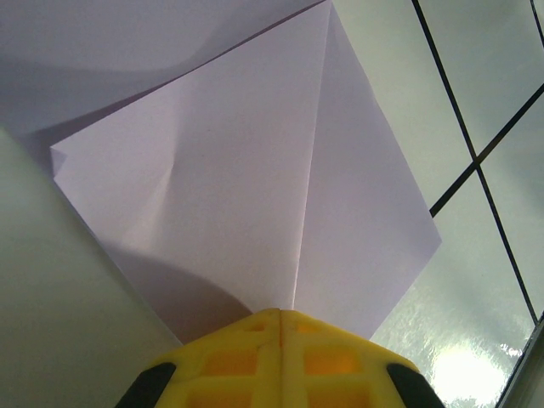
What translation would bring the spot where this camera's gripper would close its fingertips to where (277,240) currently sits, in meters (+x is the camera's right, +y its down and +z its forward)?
(0.001, -0.025, 0.001)

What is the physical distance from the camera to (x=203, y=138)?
8.5cm

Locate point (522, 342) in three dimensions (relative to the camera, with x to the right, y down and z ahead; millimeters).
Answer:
(126, 68, 167)

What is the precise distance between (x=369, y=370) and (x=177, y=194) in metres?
0.056

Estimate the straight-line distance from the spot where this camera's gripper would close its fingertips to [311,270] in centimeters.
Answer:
2.0

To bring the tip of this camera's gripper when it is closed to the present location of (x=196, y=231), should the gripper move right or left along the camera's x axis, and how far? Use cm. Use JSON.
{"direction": "left", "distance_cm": 2.0}

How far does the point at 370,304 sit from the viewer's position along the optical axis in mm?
114

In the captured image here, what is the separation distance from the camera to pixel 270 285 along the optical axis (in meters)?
0.094

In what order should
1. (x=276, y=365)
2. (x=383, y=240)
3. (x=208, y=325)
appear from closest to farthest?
(x=276, y=365), (x=208, y=325), (x=383, y=240)

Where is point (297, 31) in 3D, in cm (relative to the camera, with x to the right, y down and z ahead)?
(0.8, -5.3, 10.1)

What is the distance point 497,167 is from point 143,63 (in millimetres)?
160

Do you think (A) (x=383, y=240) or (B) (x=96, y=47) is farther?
(A) (x=383, y=240)

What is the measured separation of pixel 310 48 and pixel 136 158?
0.207ft

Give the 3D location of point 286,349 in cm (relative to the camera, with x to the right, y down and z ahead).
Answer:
(0.3, 3.0, 6.9)

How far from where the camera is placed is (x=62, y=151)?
0.230ft

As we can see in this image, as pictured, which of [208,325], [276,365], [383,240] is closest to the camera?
[276,365]

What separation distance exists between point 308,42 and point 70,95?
0.226 feet

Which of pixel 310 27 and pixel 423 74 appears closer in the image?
pixel 310 27

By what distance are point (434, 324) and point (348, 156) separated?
7.7 centimetres

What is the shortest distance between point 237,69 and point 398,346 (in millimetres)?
108

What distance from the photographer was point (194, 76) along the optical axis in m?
0.085

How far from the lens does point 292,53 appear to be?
100mm

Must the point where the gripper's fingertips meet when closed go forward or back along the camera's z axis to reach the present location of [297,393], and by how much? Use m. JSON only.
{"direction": "back", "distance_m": 0.038}

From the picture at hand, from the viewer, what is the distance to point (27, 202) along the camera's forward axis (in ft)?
0.220

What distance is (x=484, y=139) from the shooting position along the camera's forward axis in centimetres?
15.3

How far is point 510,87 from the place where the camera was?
0.166m

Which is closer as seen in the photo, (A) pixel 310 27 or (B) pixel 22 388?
(B) pixel 22 388
